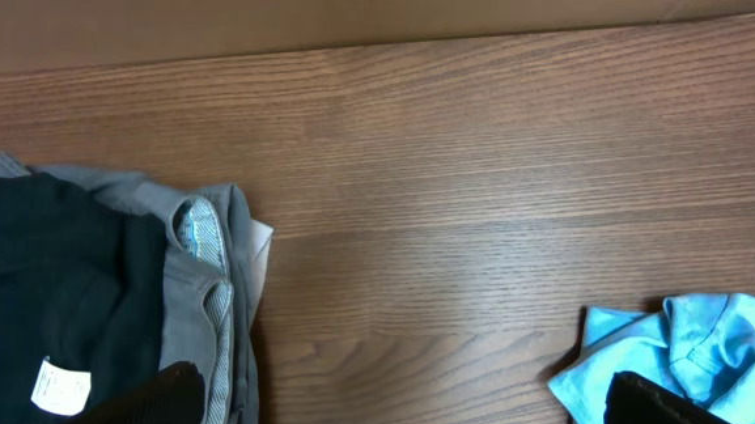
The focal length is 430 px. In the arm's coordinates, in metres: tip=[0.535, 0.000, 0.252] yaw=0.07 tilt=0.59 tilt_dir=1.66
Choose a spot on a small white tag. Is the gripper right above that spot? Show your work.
Small white tag: pixel (63, 386)
Spot straight below the gripper: (409, 318)
Gap right in the picture ≈ -0.207 m
Gap up in the picture ≈ -0.037 m
Picture right, in the arm's axes = (cos(yaw), sin(yaw)) = (cos(0.07), sin(0.07)) = (0.998, 0.070)
Picture up, in the arm's axes = (-sin(yaw), cos(yaw)) = (-0.070, 0.998)
Move = gap right × picture right + gap up × picture up = -0.207 × (0.998, 0.070) + (-0.037) × (-0.070, 0.998) = (-0.204, -0.051) m
Target = tip + move = (0.535, 0.000) + (-0.204, -0.051) = (0.331, -0.051) m
Length of the move = √((-0.204)² + (-0.051)²) = 0.210 m
Lined up (within 0.02 m)? 0.210 ≥ 0.02, so no
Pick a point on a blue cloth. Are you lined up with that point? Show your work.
Blue cloth: pixel (726, 347)
Spot straight below the gripper: (409, 318)
Gap right in the picture ≈ 0.237 m
Gap up in the picture ≈ -0.019 m
Picture right, in the arm's axes = (cos(yaw), sin(yaw)) = (cos(0.07), sin(0.07)) = (0.998, 0.070)
Picture up, in the arm's axes = (-sin(yaw), cos(yaw)) = (-0.070, 0.998)
Move = gap right × picture right + gap up × picture up = 0.237 × (0.998, 0.070) + (-0.019) × (-0.070, 0.998) = (0.238, -0.002) m
Target = tip + move = (0.535, 0.000) + (0.238, -0.002) = (0.773, -0.002) m
Length of the move = √(0.238² + (-0.002)²) = 0.238 m
Lined up (within 0.02 m)? 0.238 ≥ 0.02, so no
